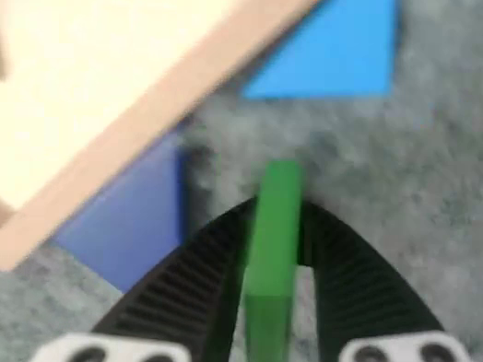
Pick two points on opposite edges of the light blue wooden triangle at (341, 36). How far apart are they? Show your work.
Physical span ≈ 2.3 cm
Edges: (314, 10), (389, 84)
Apparent span = √((389 − 314)² + (84 − 10)²) = 105 px
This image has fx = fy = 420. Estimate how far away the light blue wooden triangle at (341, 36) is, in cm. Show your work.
Distance = focal length × physical span / apparent span = 420 × 2.3 / 105 = 9.2 cm
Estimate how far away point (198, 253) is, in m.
0.097
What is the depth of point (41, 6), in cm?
9.5
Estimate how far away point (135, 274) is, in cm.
11.9
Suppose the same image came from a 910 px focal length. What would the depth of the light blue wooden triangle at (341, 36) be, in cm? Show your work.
Distance = focal length × physical span / apparent span = 910 × 2.3 / 105 = 19.9 cm
